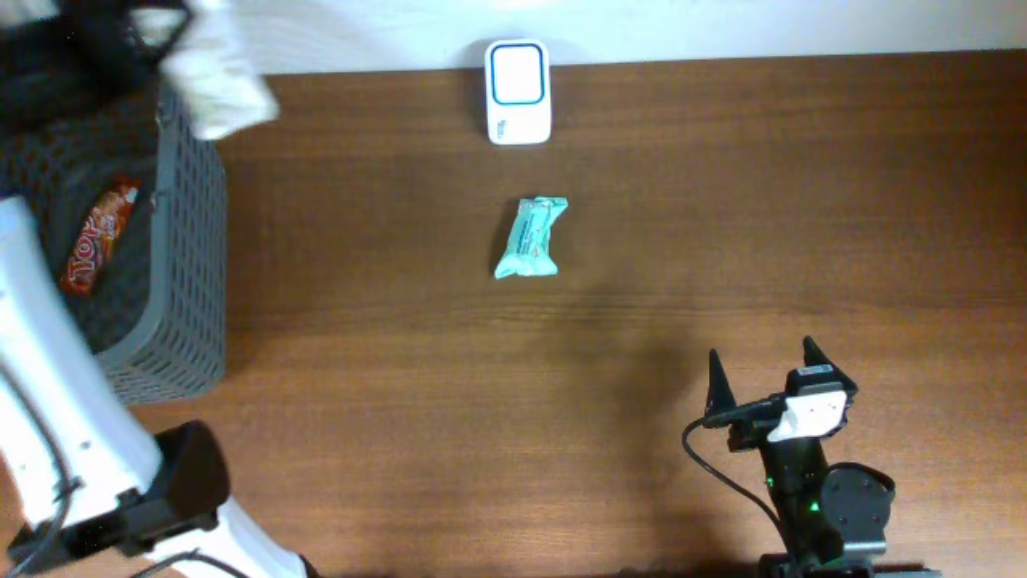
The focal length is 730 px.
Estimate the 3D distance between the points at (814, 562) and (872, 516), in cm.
7.2
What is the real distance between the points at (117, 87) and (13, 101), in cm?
5.7
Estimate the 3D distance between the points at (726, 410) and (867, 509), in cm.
15.2
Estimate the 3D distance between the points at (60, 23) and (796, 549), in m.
0.71
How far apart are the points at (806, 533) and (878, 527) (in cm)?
8.2
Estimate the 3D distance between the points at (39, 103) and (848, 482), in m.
0.65
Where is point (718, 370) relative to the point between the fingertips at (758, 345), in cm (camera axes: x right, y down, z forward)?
-5.0, 2.2, -2.8
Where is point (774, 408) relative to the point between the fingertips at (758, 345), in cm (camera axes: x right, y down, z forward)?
-0.7, 5.5, -6.7
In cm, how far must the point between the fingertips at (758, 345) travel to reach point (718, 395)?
9.0
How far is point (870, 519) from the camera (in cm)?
59.1
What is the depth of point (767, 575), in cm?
70.1
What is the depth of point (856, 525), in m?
0.59
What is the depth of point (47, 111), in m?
0.46
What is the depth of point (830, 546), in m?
0.61
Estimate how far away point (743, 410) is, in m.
0.70
